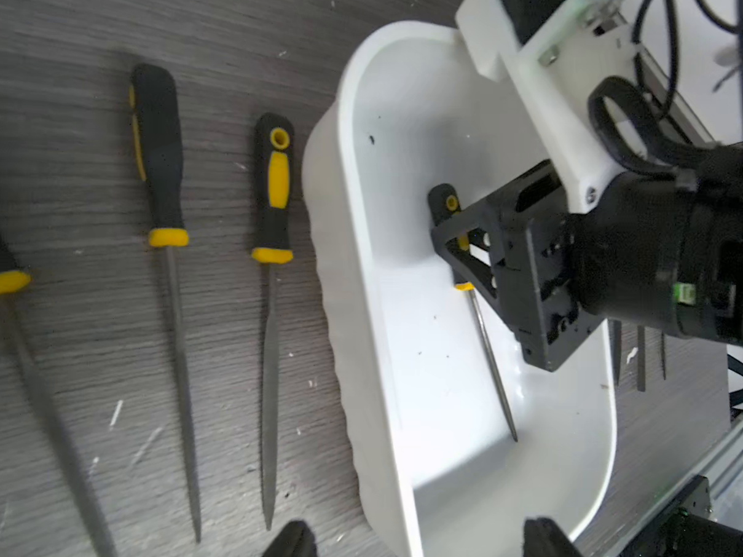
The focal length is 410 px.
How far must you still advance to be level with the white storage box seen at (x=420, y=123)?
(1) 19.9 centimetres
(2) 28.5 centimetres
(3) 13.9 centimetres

(1) 19.9 centimetres

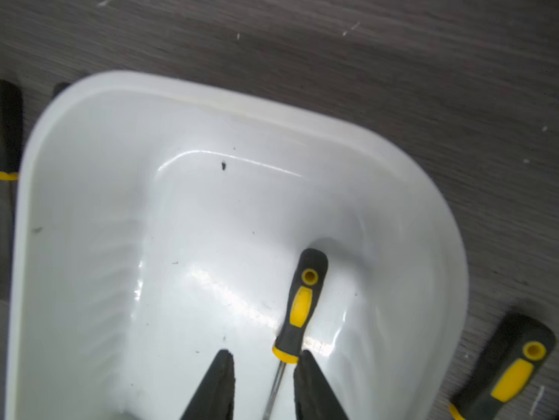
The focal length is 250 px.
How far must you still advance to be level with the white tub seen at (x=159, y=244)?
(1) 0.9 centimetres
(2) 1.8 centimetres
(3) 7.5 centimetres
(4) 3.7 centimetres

(3) 7.5 centimetres

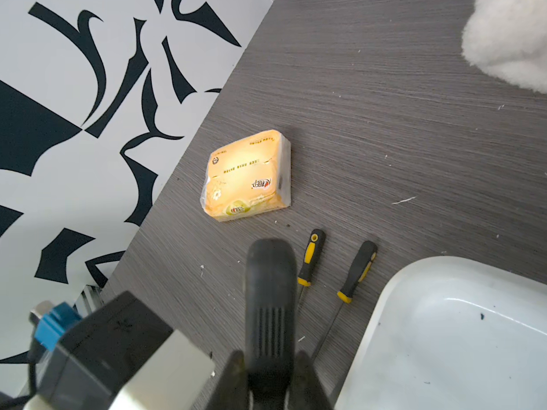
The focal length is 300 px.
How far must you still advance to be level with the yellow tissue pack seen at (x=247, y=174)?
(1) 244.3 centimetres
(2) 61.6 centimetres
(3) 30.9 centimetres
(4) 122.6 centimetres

(3) 30.9 centimetres

